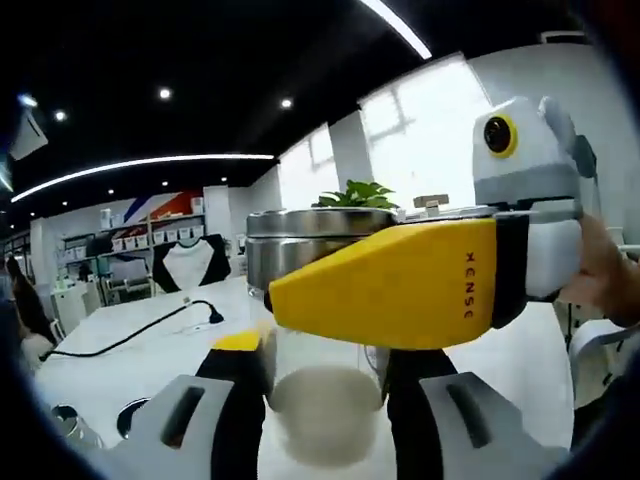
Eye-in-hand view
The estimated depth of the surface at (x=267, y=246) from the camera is 0.2 ft.
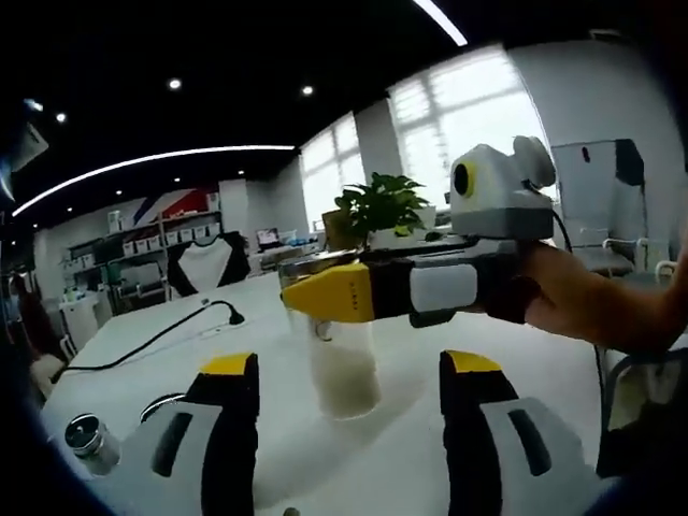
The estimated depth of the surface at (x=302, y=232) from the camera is 15.0 ft.
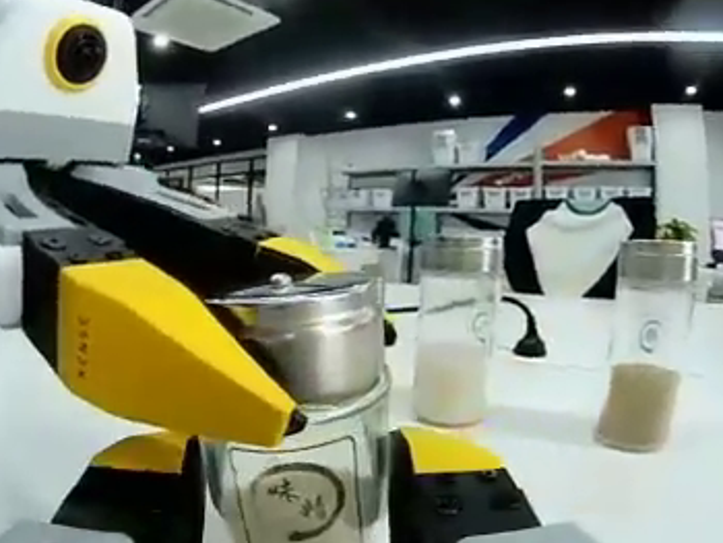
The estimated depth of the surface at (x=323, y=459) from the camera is 0.3 ft.
